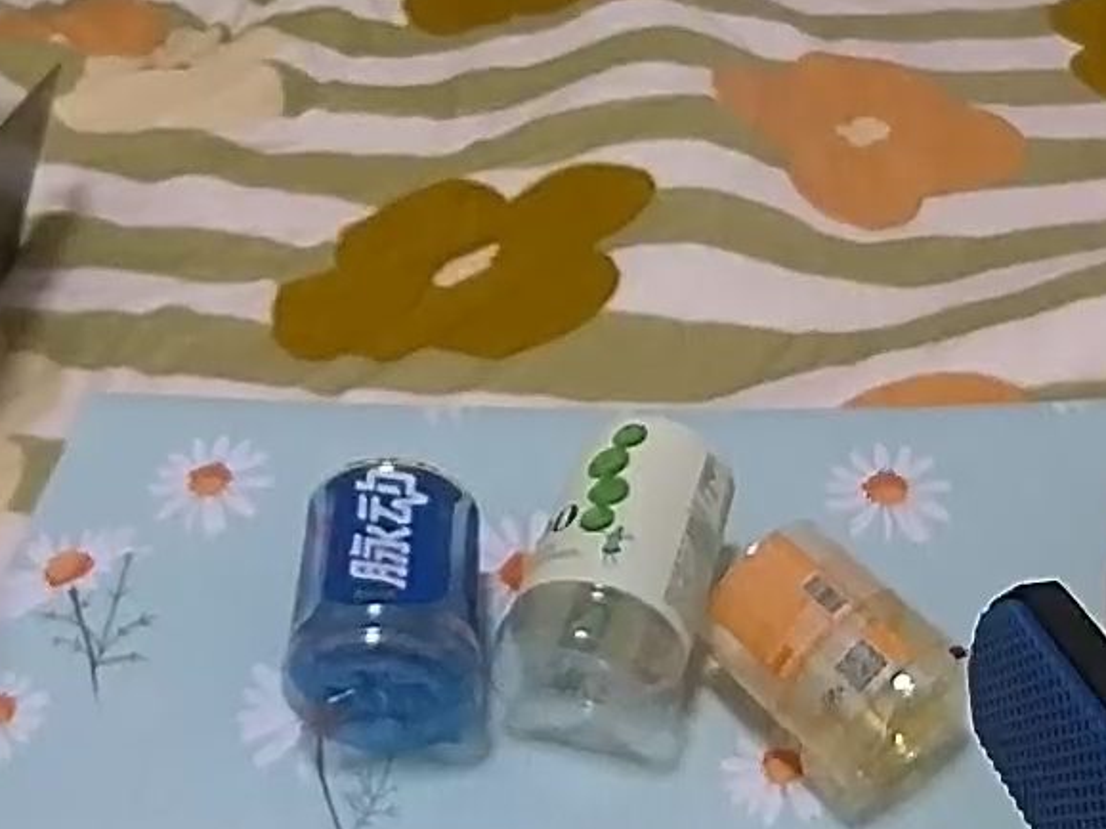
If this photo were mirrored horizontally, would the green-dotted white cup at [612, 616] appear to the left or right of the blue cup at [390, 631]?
left
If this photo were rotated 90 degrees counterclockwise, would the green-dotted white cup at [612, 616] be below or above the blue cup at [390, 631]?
above
